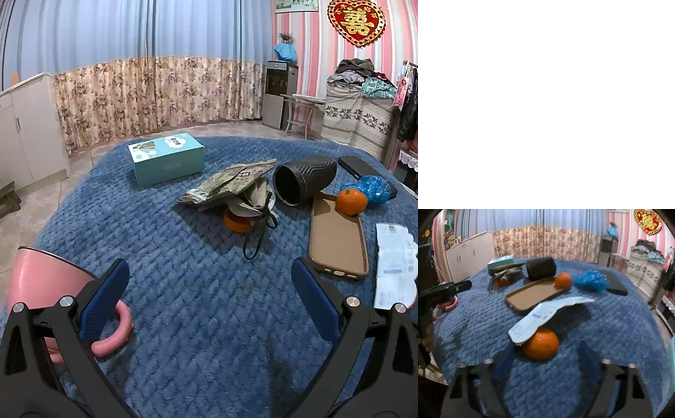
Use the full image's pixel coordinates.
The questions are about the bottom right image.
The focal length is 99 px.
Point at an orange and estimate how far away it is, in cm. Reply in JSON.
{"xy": [541, 343], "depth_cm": 10.5}
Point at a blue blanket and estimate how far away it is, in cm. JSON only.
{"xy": [602, 334], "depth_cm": 13.6}
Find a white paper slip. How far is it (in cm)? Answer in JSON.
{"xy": [546, 313], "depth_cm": 12.1}
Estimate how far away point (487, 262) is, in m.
1.45
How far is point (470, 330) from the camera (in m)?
0.14
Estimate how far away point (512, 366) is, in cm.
10.5
